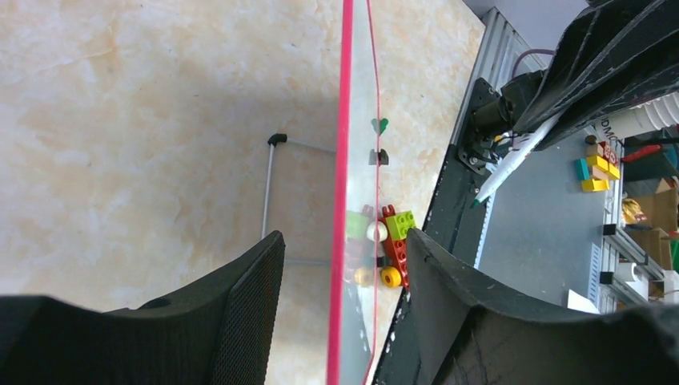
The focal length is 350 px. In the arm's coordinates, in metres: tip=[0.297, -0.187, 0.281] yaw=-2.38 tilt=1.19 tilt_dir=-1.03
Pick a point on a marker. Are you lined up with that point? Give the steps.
Marker: at (529, 139)
Spot straight below the gripper: (228, 265)
Gap right in the image ≈ 0.126 m
Gap up in the image ≈ 0.068 m
Image right, in the arm's axes = (cos(yaw), sin(yaw)) = (cos(-2.38), sin(-2.38)) = (-0.724, -0.690)
Image up, in the arm's axes = (-sin(yaw), cos(yaw)) = (0.690, -0.724)
Move = gap right · image right + gap up · image up = 0.126 · (-0.724, -0.690) + 0.068 · (0.690, -0.724) = (-0.044, -0.136) m
New position = tip + move = (0.297, -0.187) + (-0.044, -0.136) = (0.253, -0.323) m
Distance to move = √((-0.044)² + (-0.136)²) = 0.143 m
Lined up (within 0.02 m)? 0.143 ≥ 0.02, so no
